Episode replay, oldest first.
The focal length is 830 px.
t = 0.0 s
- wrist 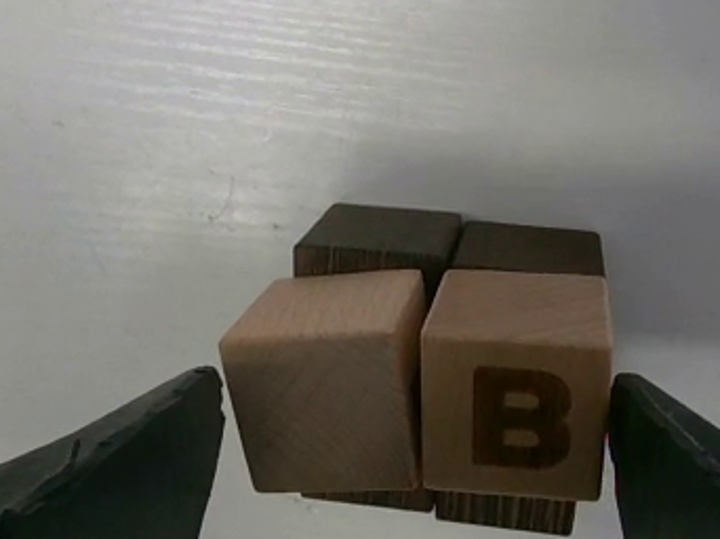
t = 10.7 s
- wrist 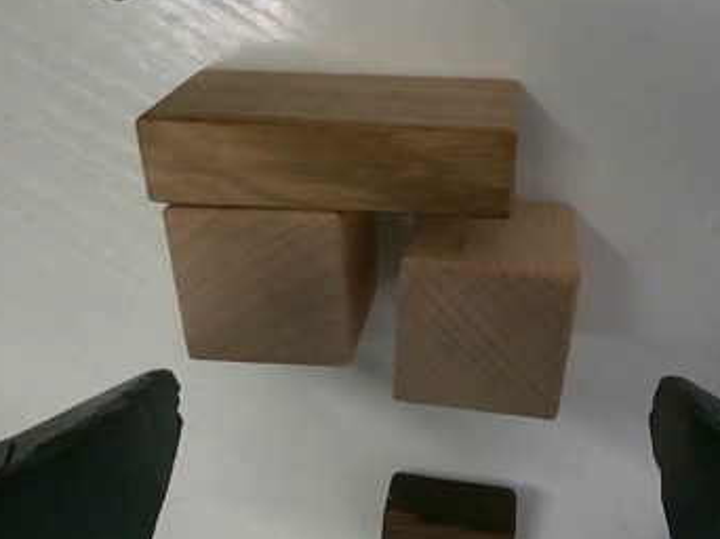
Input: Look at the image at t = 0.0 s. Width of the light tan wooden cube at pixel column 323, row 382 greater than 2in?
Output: no
